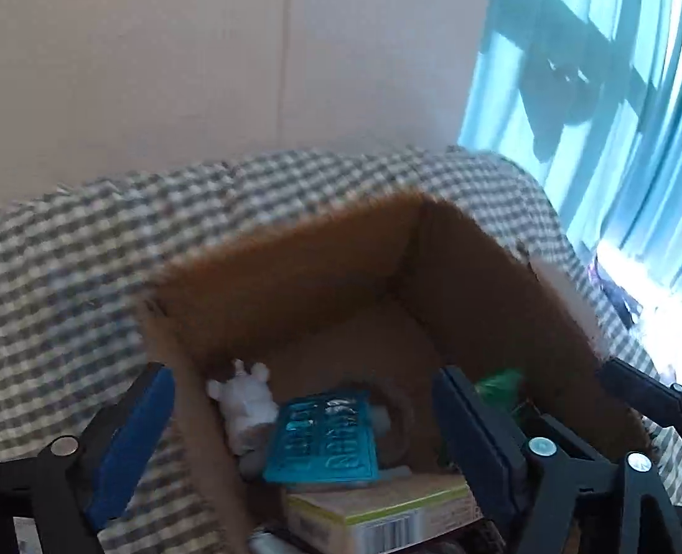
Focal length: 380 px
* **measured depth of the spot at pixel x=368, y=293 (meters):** 0.36
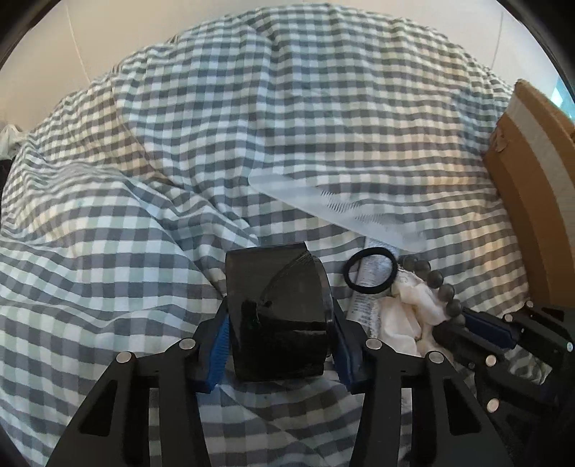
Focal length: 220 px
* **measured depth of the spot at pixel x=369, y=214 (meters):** 0.17
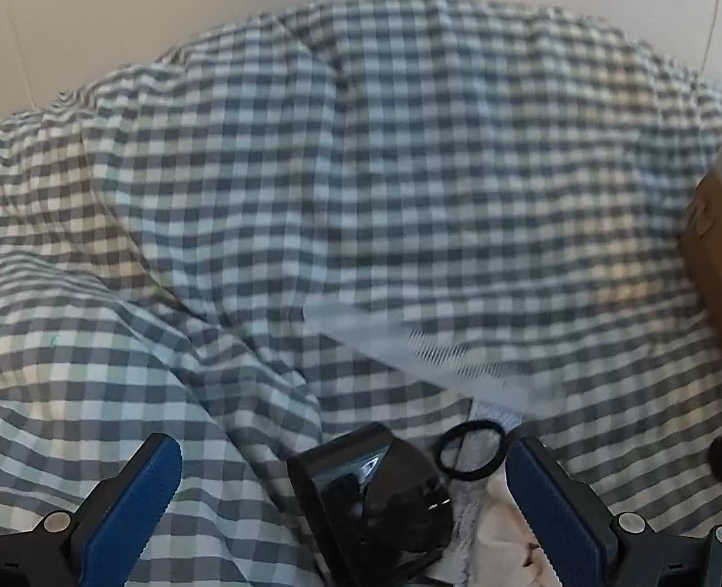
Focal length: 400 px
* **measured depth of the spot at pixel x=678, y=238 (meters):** 0.26
